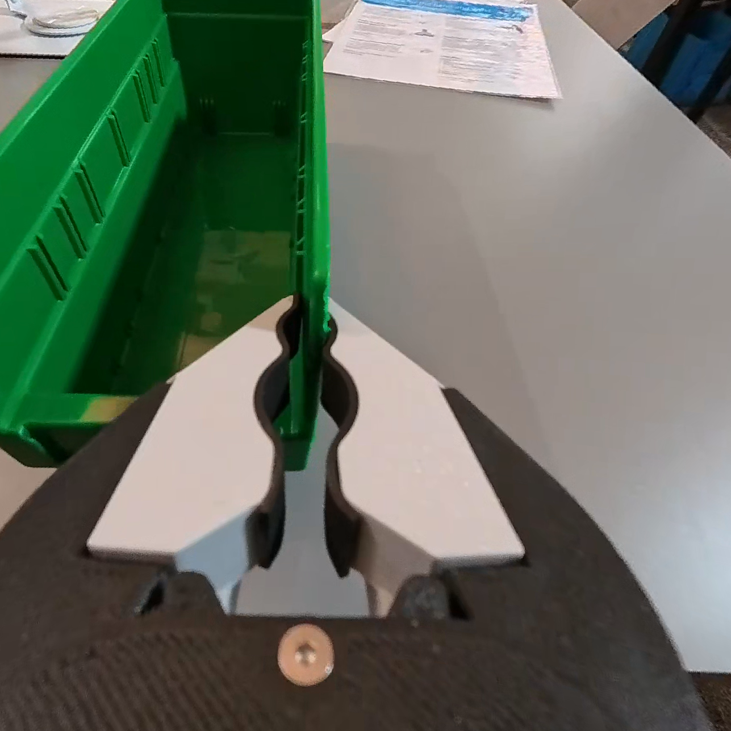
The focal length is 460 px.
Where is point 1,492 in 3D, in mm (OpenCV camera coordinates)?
(-141, 48, 163)

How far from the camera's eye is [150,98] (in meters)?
0.23

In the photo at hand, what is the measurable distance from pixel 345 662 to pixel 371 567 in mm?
25

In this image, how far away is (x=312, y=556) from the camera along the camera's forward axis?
0.551ft

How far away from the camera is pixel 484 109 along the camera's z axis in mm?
397

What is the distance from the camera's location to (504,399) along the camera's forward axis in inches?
8.65

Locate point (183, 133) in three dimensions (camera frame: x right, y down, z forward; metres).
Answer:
(-0.124, -0.158, 0.287)

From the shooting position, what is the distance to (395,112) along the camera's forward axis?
1.249ft

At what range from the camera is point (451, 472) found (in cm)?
8.0

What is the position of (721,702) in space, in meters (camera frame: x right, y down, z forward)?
(0.546, 0.522, 0.831)

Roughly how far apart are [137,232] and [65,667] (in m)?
0.21

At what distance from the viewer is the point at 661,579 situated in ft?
0.60

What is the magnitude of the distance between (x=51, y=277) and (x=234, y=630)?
0.485ft

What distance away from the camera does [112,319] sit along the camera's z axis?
189 mm

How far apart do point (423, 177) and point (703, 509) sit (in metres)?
0.24

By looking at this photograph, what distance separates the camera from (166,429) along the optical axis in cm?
8.1
